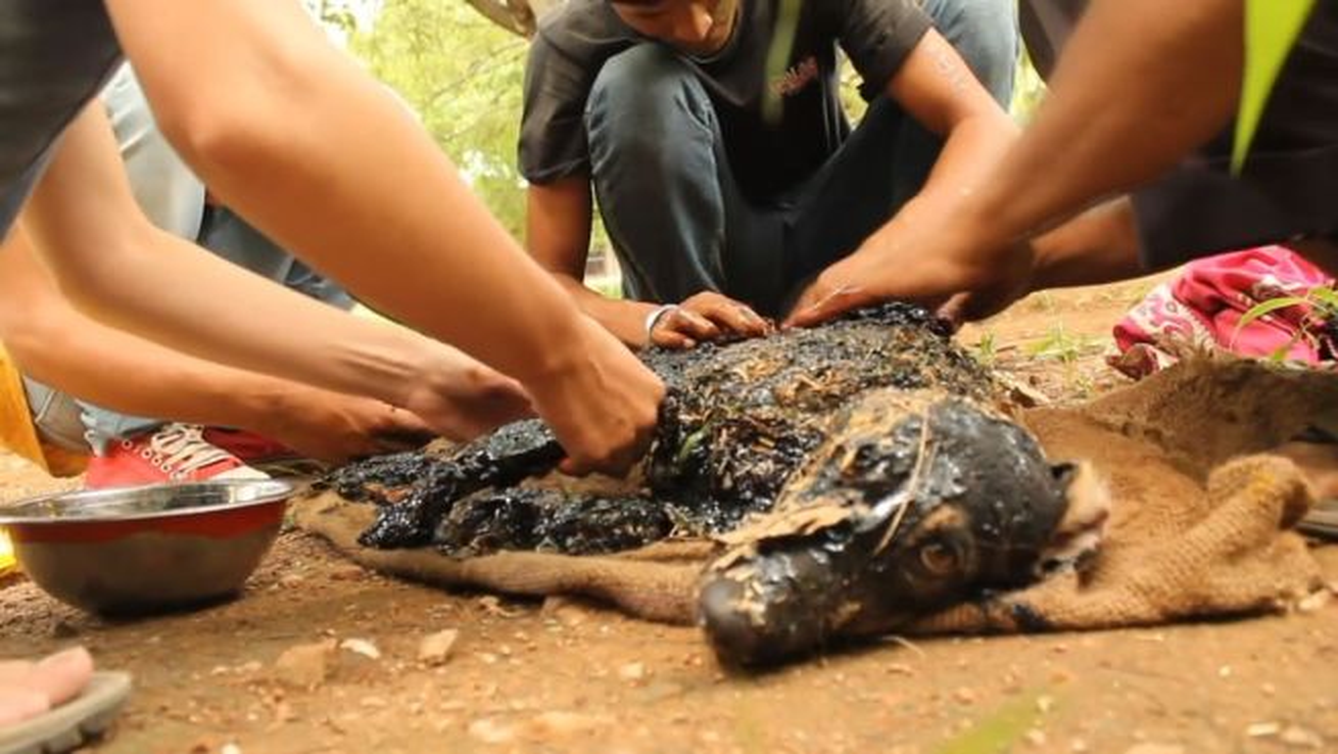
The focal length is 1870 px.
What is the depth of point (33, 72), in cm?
143.3
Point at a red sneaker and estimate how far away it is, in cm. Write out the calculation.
Location: (166, 460)
Edge pixels: (88, 464), (268, 475)
Size in the image = √((268 - 88)² + (475 - 464)²) = 180 px
Actual size ≈ 20.0 cm
Depth = focal length · actual size / size in the image = 1870 · 20.0 / 180 = 207.8 cm
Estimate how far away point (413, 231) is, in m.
1.332
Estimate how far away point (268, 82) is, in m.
1.269
